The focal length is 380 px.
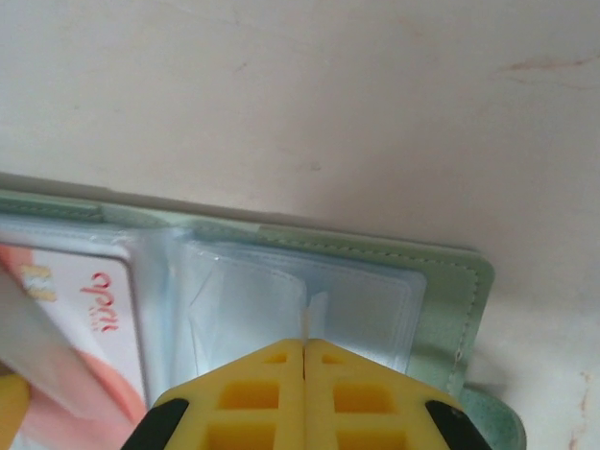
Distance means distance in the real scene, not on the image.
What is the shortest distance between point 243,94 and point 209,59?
1.1 cm

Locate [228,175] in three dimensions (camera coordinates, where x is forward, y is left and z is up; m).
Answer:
(0.096, 0.018, 0.013)

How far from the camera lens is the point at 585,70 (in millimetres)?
75

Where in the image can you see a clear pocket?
(312, 291)

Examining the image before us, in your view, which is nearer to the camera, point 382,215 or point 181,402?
point 181,402

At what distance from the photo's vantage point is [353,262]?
0.097 meters

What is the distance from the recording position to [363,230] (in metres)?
0.095

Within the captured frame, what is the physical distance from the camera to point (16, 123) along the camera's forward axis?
0.327 feet

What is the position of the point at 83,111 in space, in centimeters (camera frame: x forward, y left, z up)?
(9.6, 5.6, 2.9)

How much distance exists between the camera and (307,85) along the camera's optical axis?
0.085 m

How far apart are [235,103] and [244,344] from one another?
0.064 meters

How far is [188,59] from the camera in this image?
0.087 meters

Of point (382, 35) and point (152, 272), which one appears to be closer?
point (382, 35)

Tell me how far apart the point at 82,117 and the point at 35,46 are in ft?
0.062

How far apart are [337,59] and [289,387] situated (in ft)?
0.223

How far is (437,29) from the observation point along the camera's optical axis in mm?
77

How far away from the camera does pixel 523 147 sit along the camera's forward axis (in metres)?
0.082
